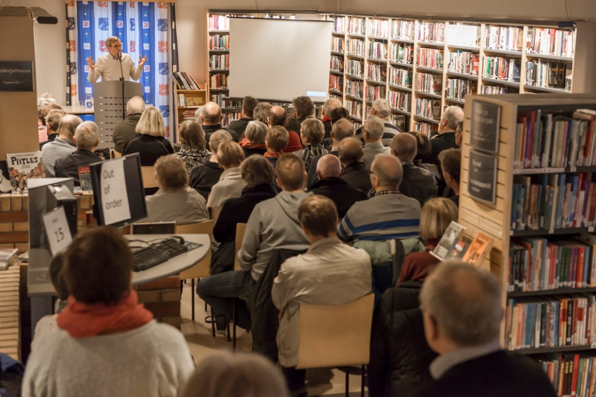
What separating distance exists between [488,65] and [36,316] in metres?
6.12

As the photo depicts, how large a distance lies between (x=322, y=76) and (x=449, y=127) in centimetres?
452

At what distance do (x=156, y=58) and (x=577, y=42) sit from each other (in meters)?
7.48

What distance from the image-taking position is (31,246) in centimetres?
350

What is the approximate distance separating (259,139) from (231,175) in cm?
147

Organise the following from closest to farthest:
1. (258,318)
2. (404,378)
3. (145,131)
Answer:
1. (404,378)
2. (258,318)
3. (145,131)

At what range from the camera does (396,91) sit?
10578mm

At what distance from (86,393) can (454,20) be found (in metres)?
7.17

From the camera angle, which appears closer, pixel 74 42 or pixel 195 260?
pixel 195 260

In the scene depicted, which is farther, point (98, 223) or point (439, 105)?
point (439, 105)

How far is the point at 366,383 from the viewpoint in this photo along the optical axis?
14.5 feet

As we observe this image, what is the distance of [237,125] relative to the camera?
26.8 feet

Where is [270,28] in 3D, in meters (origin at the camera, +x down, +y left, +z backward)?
(-2.60, 0.41, -11.04)

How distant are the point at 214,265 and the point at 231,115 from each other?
7589 mm

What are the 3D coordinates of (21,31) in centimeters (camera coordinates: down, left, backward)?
(-125, 205, -537)

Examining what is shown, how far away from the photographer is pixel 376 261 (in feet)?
13.1

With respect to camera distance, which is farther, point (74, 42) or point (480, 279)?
point (74, 42)

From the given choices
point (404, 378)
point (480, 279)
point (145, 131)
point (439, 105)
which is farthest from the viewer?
point (439, 105)

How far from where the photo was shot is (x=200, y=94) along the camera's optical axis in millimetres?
11492

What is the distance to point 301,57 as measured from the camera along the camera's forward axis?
11.0 metres

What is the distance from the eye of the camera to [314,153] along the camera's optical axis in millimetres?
6625

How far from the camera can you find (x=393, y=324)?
3.32 meters

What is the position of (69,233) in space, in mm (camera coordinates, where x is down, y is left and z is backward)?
(157, 1027, -3250)
